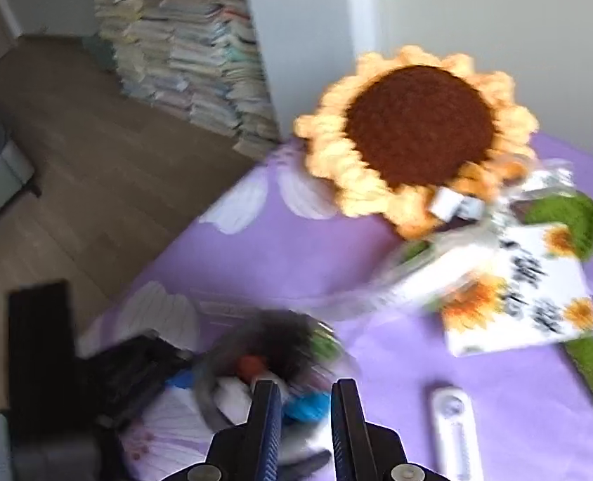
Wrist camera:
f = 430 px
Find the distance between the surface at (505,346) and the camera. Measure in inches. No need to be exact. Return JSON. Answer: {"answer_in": 10}
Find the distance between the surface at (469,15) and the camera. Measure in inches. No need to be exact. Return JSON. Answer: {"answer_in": 22}
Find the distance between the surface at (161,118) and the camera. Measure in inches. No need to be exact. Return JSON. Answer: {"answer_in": 59}
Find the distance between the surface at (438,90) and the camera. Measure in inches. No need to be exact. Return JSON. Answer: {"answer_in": 13}
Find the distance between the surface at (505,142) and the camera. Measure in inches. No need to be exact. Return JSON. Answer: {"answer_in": 13}
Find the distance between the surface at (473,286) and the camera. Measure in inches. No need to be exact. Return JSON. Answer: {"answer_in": 11}
